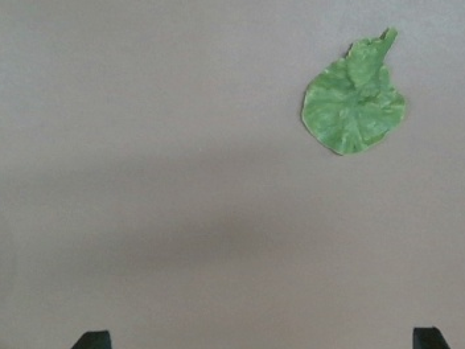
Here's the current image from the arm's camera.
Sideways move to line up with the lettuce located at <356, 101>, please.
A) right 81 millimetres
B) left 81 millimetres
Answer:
A
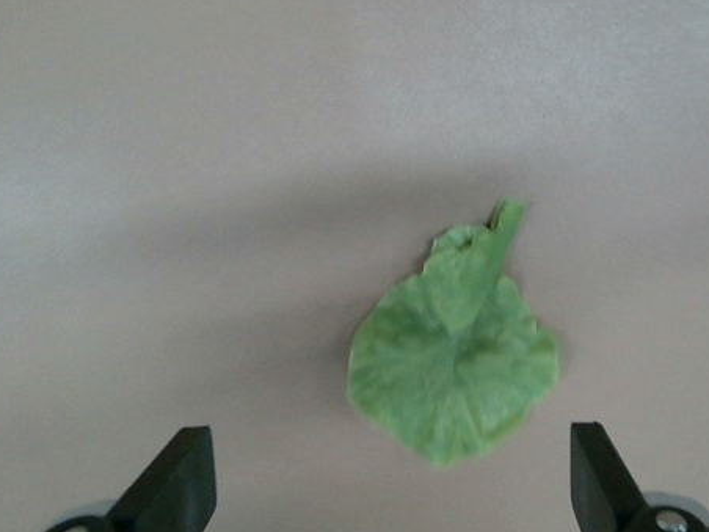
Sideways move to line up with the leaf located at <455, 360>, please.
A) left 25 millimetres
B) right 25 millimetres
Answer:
B
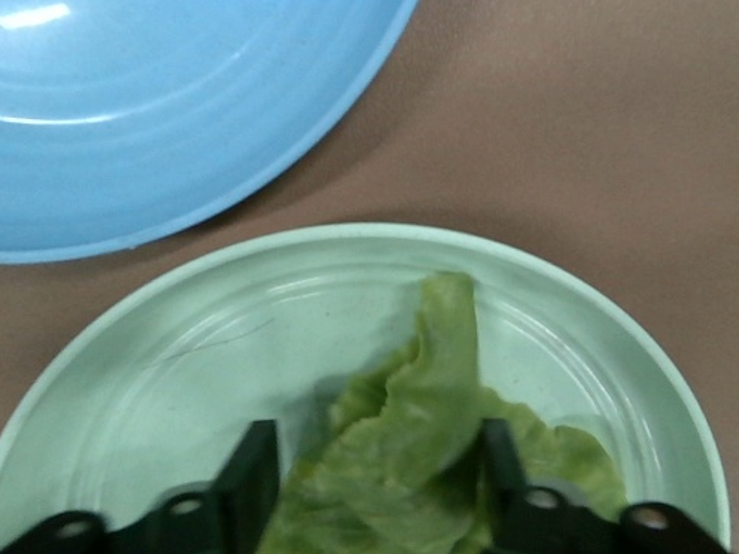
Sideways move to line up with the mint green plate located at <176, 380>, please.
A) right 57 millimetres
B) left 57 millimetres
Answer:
B
